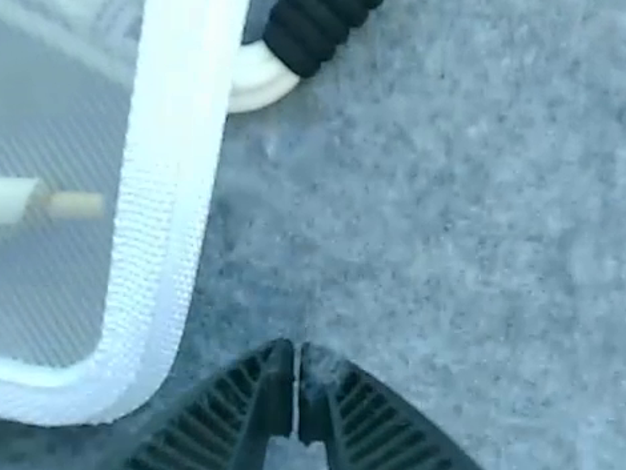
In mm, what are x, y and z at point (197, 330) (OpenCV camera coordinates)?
(-27, 22, 140)

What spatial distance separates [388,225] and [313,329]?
0.030m

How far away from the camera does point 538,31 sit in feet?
0.489

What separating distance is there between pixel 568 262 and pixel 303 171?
0.067 meters

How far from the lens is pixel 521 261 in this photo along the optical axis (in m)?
0.140

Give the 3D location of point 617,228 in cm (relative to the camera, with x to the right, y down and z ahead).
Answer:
(7.2, -0.2, 14.0)

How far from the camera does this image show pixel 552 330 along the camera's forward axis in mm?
137

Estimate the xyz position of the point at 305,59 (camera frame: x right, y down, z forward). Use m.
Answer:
(-0.002, -0.041, 0.140)

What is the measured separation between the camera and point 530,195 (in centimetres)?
14.3

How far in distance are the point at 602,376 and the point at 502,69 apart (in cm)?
7.7

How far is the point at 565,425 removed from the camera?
13.4 cm

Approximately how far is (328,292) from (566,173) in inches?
2.53

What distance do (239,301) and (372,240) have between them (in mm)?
35

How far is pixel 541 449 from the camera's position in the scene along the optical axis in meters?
0.133

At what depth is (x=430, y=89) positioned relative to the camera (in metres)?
0.148

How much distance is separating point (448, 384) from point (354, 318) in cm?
2.6

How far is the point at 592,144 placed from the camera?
14.4cm

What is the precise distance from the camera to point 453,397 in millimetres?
136
